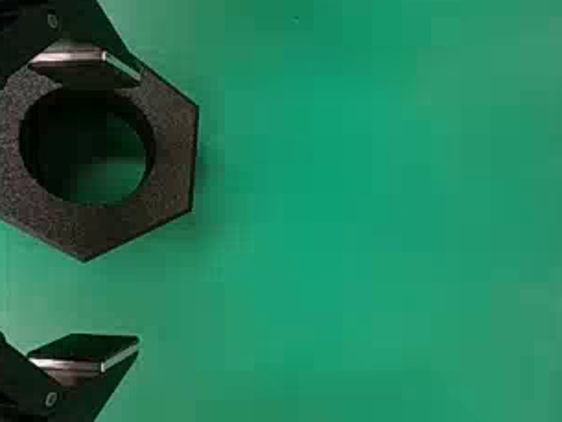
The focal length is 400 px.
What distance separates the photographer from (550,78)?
390 millimetres

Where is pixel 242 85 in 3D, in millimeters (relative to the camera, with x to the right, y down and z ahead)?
(-31, -104, 337)

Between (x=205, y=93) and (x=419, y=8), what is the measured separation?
0.707ft

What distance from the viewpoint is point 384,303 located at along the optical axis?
360mm

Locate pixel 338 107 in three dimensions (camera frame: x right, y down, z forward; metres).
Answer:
(0.051, -0.092, 0.351)

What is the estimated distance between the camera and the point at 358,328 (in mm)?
356

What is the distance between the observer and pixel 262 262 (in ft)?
1.12

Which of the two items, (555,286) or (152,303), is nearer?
(152,303)

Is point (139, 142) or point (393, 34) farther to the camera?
point (393, 34)

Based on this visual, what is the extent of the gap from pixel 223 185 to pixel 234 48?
114 millimetres

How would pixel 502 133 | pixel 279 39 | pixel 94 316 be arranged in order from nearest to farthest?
1. pixel 94 316
2. pixel 279 39
3. pixel 502 133

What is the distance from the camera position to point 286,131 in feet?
1.12

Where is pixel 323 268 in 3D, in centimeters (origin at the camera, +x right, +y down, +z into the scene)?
(3.8, 5.0, 35.0)

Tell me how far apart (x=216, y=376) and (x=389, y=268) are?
0.582ft

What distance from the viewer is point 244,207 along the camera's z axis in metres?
0.34

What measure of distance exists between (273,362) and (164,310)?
3.97 inches

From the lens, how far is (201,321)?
33.3 centimetres

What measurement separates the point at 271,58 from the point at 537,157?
28.9 cm

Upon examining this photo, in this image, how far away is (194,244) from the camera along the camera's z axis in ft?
1.09

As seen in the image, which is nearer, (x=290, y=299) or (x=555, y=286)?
(x=290, y=299)

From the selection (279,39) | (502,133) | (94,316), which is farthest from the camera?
(502,133)

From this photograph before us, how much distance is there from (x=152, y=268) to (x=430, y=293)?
25.0 cm

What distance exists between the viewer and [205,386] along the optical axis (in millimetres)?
334
